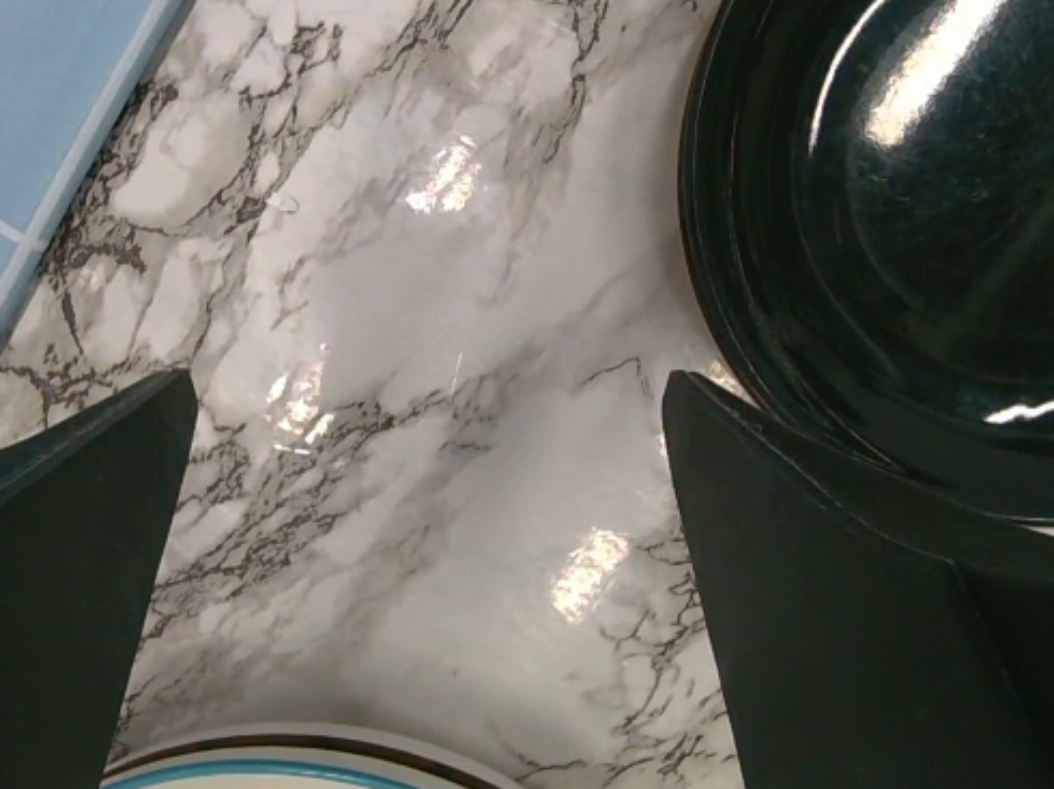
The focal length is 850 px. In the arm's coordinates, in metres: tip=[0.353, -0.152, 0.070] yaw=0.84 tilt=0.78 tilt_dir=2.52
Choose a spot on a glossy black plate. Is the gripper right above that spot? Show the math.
Glossy black plate: pixel (930, 168)
Where the gripper would land: (459, 342)
Error right in the picture ≈ 0.101 m
Error up in the picture ≈ 0.040 m
Picture right, in the arm's axes = (cos(yaw), sin(yaw)) = (cos(0.84), sin(0.84)) = (0.667, 0.745)
Picture up, in the arm's axes = (-sin(yaw), cos(yaw)) = (-0.745, 0.667)
Move = error right × picture right + error up × picture up = 0.101 × (0.667, 0.745) + 0.040 × (-0.745, 0.667) = (0.038, 0.102) m
Target = tip + move = (0.353, -0.152) + (0.038, 0.102) = (0.391, -0.050) m
Length of the move = √(0.038² + 0.102²) = 0.109 m
Lined up (within 0.02 m)? 0.109 ≥ 0.02, so no
